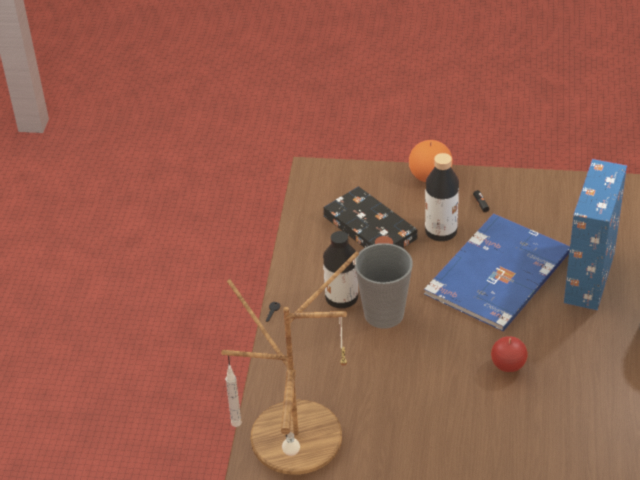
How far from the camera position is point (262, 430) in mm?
2303

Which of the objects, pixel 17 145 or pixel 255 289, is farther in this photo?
pixel 17 145

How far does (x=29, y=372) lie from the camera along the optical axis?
341.6 cm

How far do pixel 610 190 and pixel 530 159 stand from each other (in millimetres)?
1522

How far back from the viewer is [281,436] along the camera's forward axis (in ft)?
7.522

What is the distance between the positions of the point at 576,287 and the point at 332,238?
429 millimetres

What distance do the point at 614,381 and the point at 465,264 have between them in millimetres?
354

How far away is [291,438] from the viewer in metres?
2.105

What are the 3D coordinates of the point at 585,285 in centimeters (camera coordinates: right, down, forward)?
(45.4, 7.8, 245.5)

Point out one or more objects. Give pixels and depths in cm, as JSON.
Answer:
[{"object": "box", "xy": [368, 219], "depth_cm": 264.0}, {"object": "marker", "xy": [233, 398], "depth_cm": 218.7}]

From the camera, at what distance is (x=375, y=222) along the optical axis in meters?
2.633

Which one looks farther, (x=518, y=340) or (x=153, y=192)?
(x=153, y=192)

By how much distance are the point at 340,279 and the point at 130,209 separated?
147.3 cm

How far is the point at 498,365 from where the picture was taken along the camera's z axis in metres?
2.369

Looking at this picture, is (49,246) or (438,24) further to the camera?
(438,24)

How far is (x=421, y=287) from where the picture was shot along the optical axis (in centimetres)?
254.3

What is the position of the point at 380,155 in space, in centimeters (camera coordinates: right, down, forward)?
(16.6, -23.3, 394.8)

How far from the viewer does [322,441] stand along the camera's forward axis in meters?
2.282
